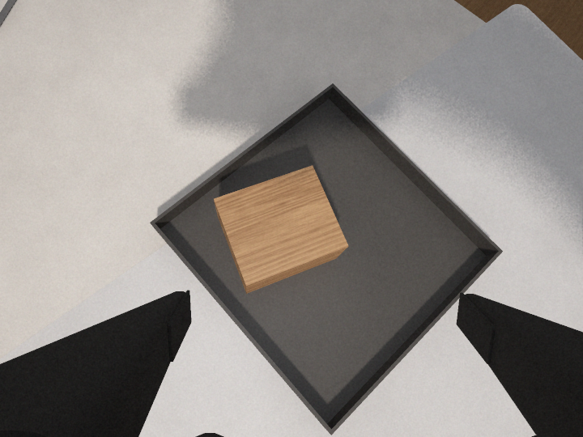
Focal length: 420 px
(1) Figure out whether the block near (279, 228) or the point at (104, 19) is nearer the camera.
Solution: The block near (279, 228).
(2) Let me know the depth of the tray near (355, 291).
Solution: ~10.5 inches.
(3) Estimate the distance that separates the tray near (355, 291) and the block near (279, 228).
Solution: ~2.7 inches.
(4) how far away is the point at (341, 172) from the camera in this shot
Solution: ~11.4 inches.
